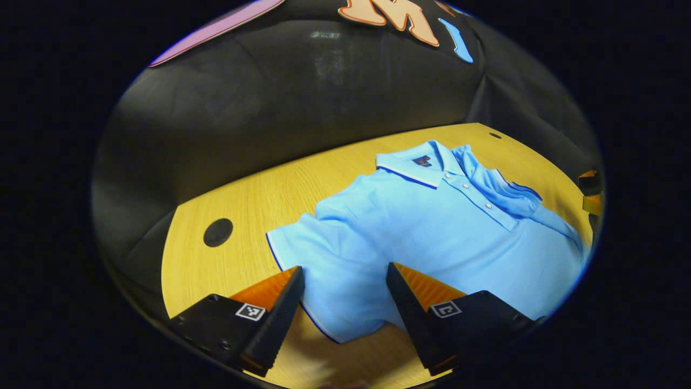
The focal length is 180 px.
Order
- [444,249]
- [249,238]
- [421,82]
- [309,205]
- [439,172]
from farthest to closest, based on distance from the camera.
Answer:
1. [421,82]
2. [439,172]
3. [309,205]
4. [249,238]
5. [444,249]

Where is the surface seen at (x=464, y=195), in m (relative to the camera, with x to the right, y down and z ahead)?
(0.176, -0.006, 0.210)

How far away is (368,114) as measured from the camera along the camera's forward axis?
301 millimetres

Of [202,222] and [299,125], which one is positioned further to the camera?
[299,125]

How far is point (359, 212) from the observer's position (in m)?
0.199

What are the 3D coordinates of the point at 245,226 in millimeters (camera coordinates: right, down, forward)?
(-124, 40, 189)

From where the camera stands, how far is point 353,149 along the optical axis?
0.319m

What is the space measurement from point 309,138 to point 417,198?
0.696 ft

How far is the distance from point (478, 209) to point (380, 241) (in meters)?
0.153

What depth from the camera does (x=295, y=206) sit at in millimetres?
212

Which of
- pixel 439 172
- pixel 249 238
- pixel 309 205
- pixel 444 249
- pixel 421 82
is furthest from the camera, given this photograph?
pixel 421 82

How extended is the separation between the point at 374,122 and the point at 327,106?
0.113m

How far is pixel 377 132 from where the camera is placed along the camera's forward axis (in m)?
0.342

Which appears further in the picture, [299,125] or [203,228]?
[299,125]

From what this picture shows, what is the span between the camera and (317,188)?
23.6 cm

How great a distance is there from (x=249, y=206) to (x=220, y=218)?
0.169 feet

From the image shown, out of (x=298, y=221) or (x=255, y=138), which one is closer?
(x=298, y=221)

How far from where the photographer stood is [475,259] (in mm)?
133

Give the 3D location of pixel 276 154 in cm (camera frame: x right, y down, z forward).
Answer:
(-11.8, -8.8, 27.4)

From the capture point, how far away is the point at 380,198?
0.216 meters

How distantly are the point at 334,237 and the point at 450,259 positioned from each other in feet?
0.407

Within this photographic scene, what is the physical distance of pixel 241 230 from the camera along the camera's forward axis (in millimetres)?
184

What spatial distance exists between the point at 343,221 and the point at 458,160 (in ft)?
0.847
